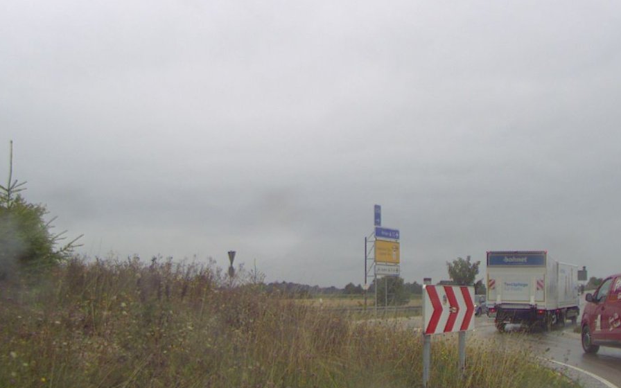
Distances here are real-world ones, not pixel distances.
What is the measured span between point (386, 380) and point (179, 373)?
2562 mm

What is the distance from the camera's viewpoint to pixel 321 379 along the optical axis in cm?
693

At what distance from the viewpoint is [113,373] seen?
570cm

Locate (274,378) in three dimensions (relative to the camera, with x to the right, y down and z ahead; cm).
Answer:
(-35, 174, 658)

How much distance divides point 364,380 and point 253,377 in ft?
4.40

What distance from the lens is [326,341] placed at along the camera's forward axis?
8377 mm

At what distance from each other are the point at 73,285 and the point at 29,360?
2.97 metres

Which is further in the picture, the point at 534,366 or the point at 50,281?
the point at 534,366

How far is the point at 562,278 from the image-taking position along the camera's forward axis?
137 feet

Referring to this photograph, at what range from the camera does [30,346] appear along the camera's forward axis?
18.1 ft

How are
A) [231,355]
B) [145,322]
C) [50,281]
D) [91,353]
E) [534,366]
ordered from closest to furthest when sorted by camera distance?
[91,353]
[231,355]
[145,322]
[50,281]
[534,366]

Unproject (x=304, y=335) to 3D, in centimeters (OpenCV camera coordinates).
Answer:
(-8, 168, 831)

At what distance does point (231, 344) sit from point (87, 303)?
1.76 meters

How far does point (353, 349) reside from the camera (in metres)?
7.66

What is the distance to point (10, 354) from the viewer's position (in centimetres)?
521

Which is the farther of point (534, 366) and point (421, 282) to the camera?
point (534, 366)

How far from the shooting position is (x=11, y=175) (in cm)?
777

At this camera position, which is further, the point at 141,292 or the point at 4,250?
the point at 141,292

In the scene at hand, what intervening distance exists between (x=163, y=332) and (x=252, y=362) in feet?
3.34

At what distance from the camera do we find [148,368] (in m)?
5.91

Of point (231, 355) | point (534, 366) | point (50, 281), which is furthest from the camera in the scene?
point (534, 366)

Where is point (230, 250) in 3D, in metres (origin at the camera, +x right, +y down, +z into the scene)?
(-4.39, 2.95, 36.79)

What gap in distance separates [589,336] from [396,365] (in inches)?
453
